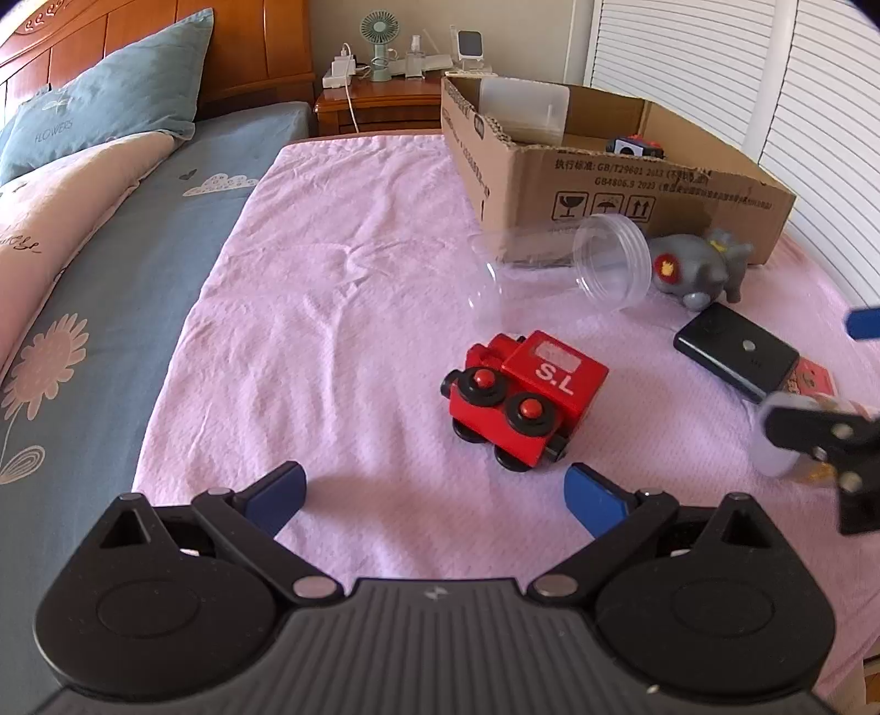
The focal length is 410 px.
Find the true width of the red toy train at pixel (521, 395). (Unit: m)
roughly 0.047 m
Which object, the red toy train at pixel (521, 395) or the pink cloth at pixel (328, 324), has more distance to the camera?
the pink cloth
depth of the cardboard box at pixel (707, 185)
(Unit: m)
roughly 0.197 m
